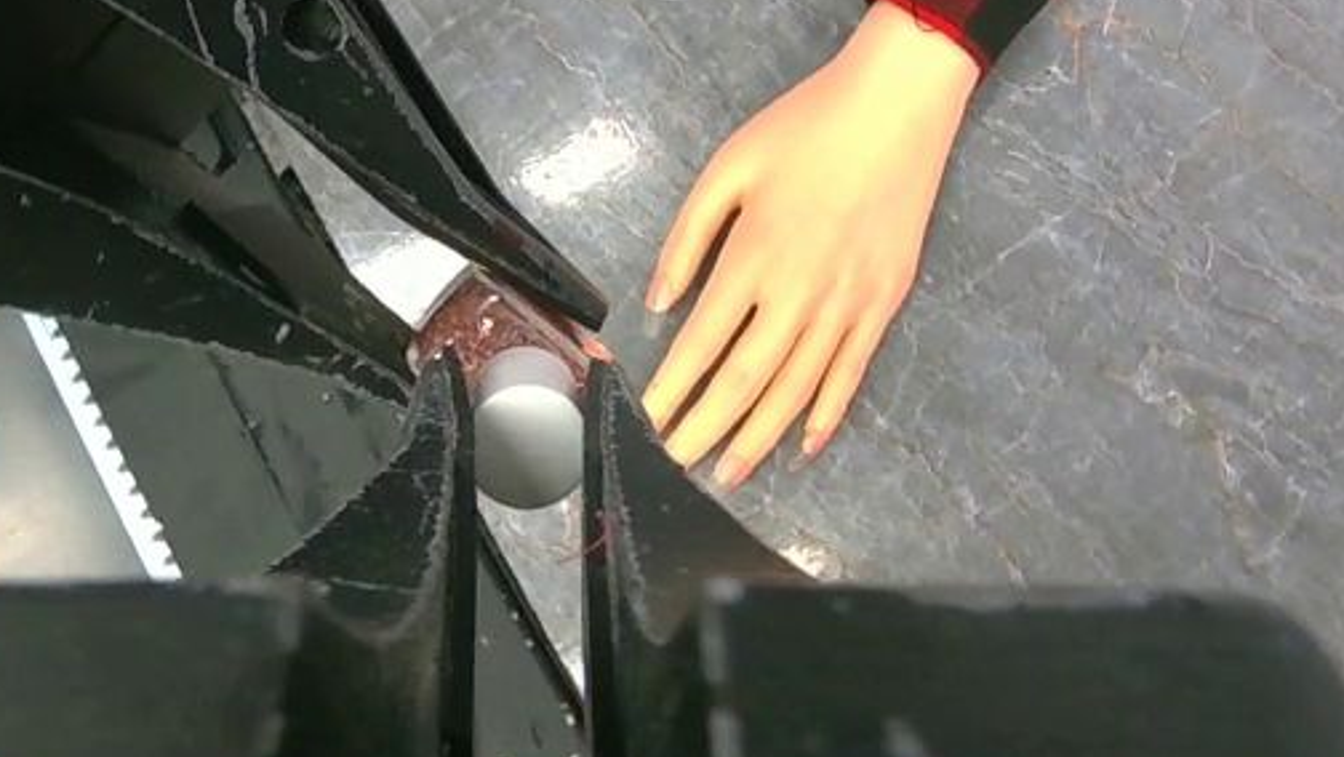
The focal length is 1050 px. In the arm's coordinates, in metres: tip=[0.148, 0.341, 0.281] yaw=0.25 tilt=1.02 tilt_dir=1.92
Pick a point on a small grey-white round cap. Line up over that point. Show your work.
Small grey-white round cap: at (526, 411)
Going straight down, the gripper lands at: (541, 385)
Gap right in the image ≈ 0.000 m
Gap up in the image ≈ -0.003 m
Image right, in the arm's axes = (cos(yaw), sin(yaw)) = (cos(0.25), sin(0.25)) = (0.969, 0.247)
Image up, in the arm's axes = (-sin(yaw), cos(yaw)) = (-0.247, 0.969)
Move = gap right × image right + gap up × image up = 0.000 × (0.969, 0.247) + (-0.003) × (-0.247, 0.969) = (0.001, -0.003) m
Target = tip + move = (0.148, 0.341) + (0.001, -0.003) = (0.149, 0.338) m
Length of the move = √(0.001² + (-0.003)²) = 0.003 m
Lined up before moving (within 0.02 m)? 0.003 < 0.02, so yes
